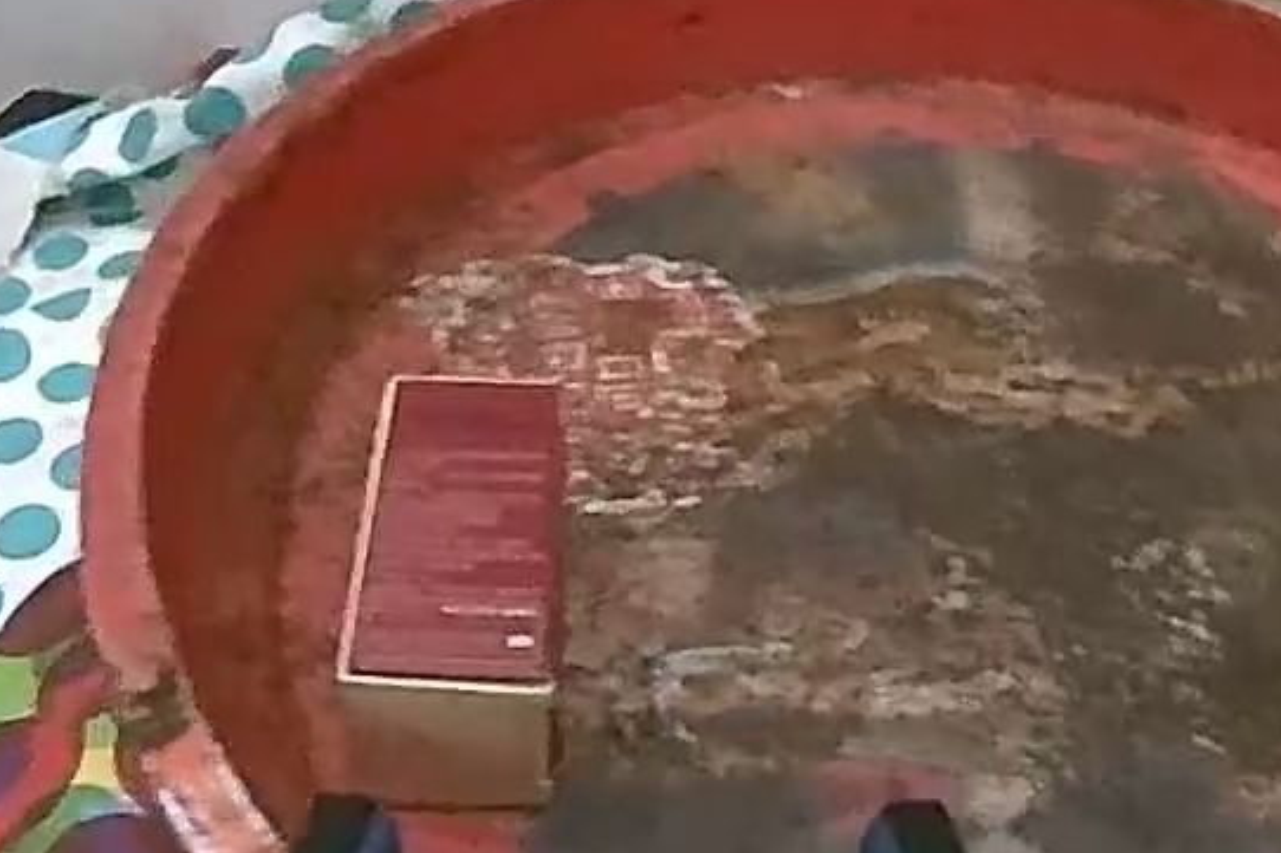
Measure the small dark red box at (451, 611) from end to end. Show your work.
True size ≈ 6.5 cm
Opposite edges: (440, 808), (465, 379)
Size in pixels = √((465 − 440)² + (808 − 379)²) = 430 px
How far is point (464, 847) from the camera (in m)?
0.196
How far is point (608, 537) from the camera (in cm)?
24.3
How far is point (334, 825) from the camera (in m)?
0.110
